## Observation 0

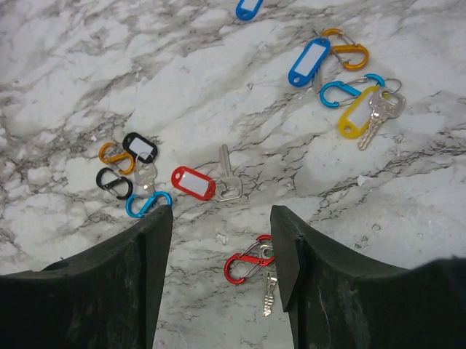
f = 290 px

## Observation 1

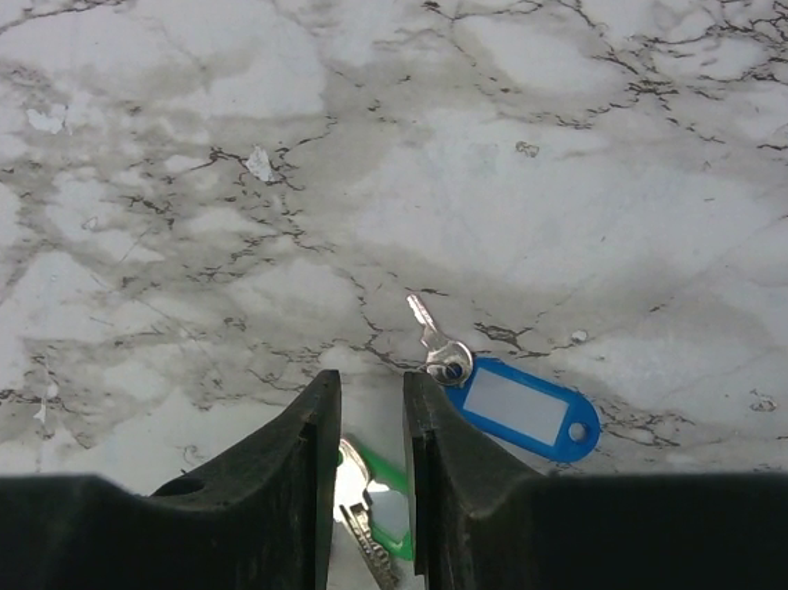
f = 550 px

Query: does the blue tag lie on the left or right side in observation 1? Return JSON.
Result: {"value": "right"}
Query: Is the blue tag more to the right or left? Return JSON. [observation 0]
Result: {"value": "right"}
